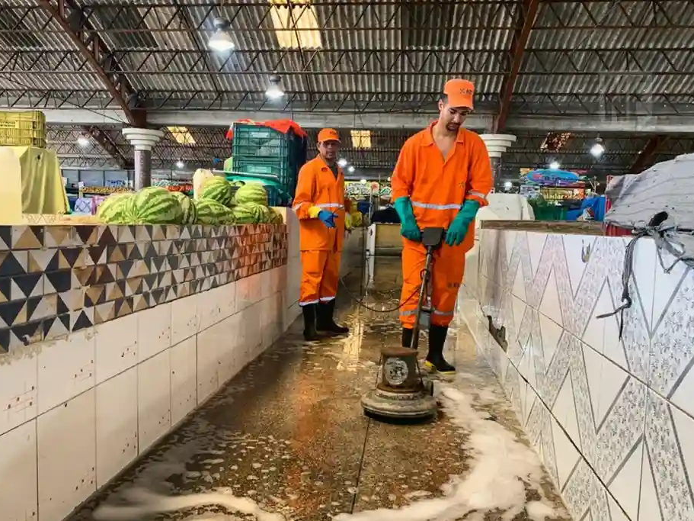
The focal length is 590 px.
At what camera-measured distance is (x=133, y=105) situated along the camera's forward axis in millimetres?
14885

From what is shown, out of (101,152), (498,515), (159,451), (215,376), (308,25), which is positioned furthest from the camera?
(101,152)

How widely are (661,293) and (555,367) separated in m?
1.01

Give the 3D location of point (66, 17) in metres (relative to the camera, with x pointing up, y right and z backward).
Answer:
(4.72, -5.45, -11.42)

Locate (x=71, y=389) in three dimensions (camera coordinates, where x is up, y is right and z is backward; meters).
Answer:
(-0.39, -0.84, -1.78)

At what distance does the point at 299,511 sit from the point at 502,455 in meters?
0.94

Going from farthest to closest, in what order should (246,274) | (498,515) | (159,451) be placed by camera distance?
(246,274)
(159,451)
(498,515)

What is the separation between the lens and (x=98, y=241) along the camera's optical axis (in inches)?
76.0

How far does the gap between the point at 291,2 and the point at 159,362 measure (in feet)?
33.2

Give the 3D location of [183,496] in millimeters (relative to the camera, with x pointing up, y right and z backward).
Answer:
(-783, -545, -1964)

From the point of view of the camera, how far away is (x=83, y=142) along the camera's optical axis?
21529mm

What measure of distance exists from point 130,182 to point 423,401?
24.5 metres

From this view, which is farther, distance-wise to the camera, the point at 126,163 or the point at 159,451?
the point at 126,163

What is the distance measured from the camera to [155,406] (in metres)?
2.41

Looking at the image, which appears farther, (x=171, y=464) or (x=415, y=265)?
(x=415, y=265)

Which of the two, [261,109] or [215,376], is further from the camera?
[261,109]

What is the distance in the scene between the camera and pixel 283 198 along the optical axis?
5650 millimetres

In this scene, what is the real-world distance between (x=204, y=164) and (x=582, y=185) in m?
17.9

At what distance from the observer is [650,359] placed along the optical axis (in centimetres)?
134

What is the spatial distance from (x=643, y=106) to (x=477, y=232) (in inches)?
411

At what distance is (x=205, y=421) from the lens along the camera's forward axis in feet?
8.84

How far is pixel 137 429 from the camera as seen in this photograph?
2.24 metres

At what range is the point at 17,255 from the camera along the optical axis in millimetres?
1491
